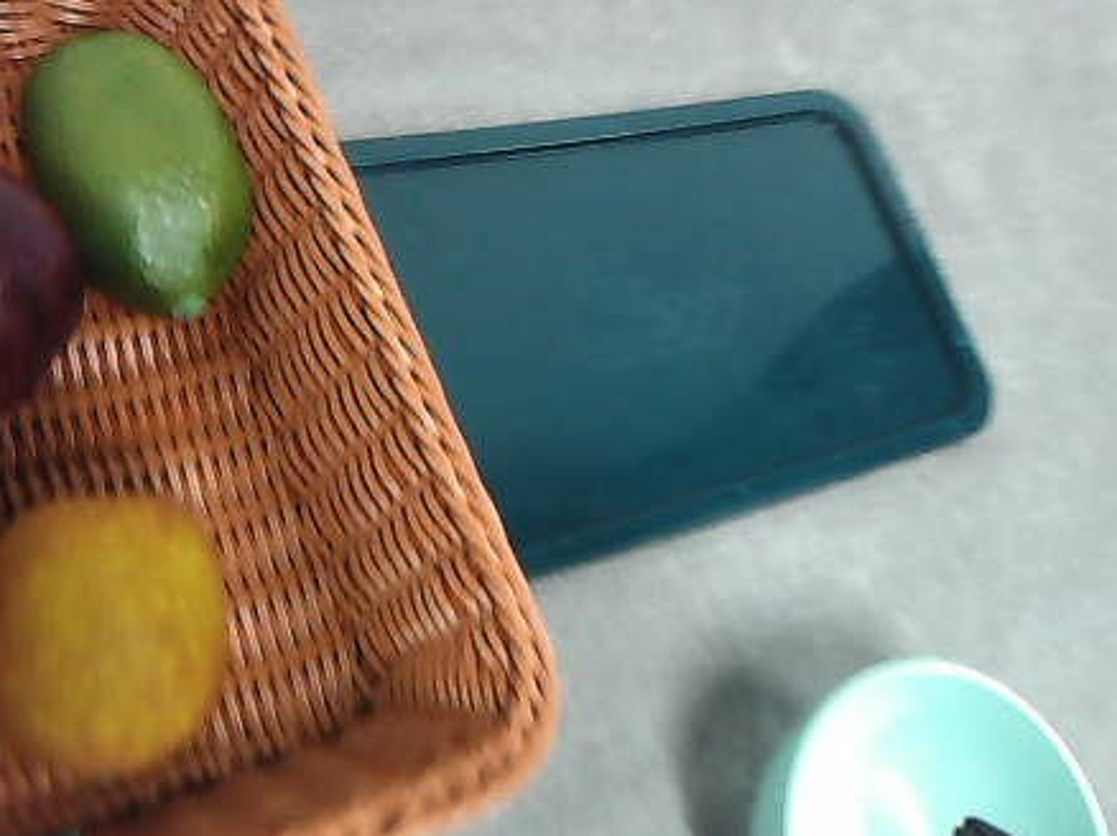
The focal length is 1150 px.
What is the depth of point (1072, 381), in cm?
51.1
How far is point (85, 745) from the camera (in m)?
0.274
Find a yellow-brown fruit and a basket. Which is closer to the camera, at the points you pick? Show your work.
Yellow-brown fruit: pixel (103, 633), depth ≈ 27.3 cm
Basket: pixel (383, 516), depth ≈ 32.9 cm
Compare the depths: 27.3 < 32.9
Closer to the camera: yellow-brown fruit
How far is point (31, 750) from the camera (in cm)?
27.6
